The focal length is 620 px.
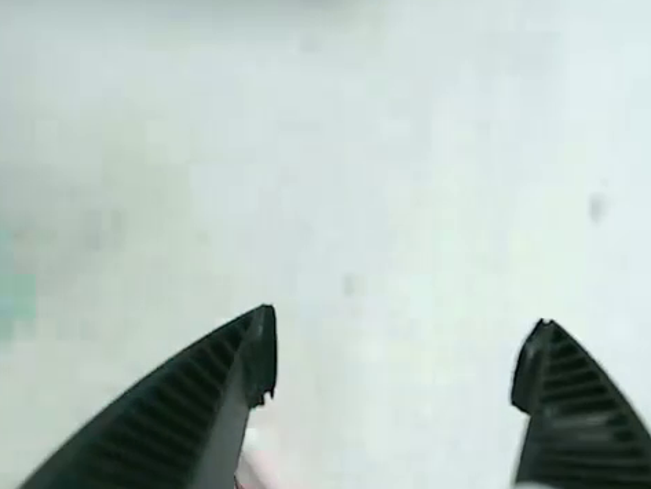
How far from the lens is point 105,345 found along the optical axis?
0.27 meters

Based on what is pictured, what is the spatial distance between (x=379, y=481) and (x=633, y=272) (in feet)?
0.55

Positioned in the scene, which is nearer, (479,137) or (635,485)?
(635,485)

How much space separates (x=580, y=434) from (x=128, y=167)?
0.841 ft

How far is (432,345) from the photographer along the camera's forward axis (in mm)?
293

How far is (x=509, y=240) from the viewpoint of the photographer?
317mm

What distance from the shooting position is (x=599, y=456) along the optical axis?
90mm

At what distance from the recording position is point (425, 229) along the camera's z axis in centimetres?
31.3

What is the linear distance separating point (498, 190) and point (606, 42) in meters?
0.13

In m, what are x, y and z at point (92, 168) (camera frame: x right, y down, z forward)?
(-0.113, -0.037, 0.300)

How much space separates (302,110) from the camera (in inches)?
12.94

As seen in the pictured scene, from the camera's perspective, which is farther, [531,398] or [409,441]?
[409,441]

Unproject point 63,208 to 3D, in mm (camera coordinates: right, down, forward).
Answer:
(-123, -17, 290)

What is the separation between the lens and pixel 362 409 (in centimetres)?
27.8

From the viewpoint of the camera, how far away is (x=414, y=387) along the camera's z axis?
0.936 ft

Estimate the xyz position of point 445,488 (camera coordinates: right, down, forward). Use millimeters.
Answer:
(52, 105, 273)

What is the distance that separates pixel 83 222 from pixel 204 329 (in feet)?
0.25

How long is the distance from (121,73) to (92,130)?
0.121 ft

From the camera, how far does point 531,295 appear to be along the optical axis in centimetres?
30.8

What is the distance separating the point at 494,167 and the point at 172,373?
0.856ft
